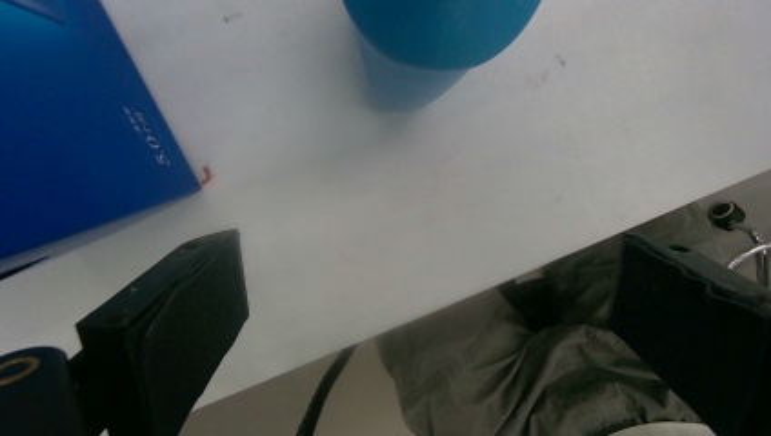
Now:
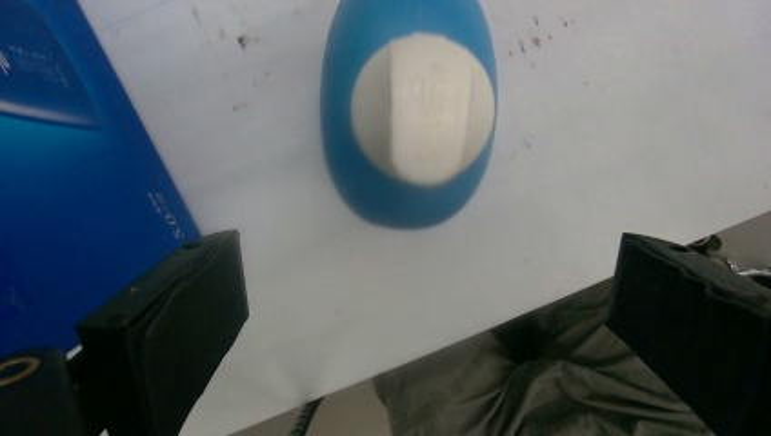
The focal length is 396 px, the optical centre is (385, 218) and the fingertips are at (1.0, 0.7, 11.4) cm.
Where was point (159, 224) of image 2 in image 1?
[138, 145]
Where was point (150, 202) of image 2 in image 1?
[126, 119]
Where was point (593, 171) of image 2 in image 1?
[638, 96]
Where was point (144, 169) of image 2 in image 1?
[120, 83]
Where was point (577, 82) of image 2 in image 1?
out of view
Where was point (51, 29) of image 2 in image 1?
out of view
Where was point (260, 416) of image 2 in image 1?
[261, 379]
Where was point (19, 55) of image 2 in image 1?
out of view
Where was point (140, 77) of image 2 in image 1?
out of view
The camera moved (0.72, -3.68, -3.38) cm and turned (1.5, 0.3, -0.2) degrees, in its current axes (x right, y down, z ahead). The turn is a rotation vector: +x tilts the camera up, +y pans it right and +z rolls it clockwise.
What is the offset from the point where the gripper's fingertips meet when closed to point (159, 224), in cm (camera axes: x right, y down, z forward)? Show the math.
In image 1: (138, 145)
Lens distortion: small
Corrected for the turn = (138, 145) rotated by (-1.5, -0.3, 0.2) degrees = (136, 155)
Shift in y = 155 - 224 = -69 px
Pixels from centre = 155 - 218 = -63 px
Depth = (focal length × move down - pixels from centre × move ahead) / shift = (396 × (-3.68) - (-63) × (-3.38)) / (-69) = (-1457.28 - 212.94) / (-69) = -1670.22 / (-69) = 24.2 cm
Right of the camera ≈ -14.0 cm
Down from the camera ≈ 0.4 cm
From the fingertips = (right, down, depth) - fingertips = (-14.0, 0.4, 24.2) - (1.0, 0.7, 11.4) = (-15.0, -0.3, 12.8) cm
Is that point where the fingertips would close? no
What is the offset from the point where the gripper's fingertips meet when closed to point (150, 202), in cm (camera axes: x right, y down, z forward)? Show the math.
In image 1: (126, 119)
Lens distortion: small
Corrected for the turn = (126, 119) rotated by (-1.5, -0.3, 0.2) degrees = (125, 129)
Shift in y = 129 - 202 = -73 px
Pixels from centre = 129 - 218 = -89 px
Depth = (focal length × move down - pixels from centre × move ahead) / shift = (396 × (-3.68) - (-89) × (-3.38)) / (-73) = (-1457.28 - 300.82) / (-73) = -1758.1 / (-73) = 24.1 cm
Right of the camera ≈ -14.5 cm
Down from the camera ≈ -1.0 cm
From the fingertips = (right, down, depth) - fingertips = (-14.5, -1.0, 24.1) - (1.0, 0.7, 11.4) = (-15.5, -1.7, 12.7) cm
Is that point where the fingertips would close? no
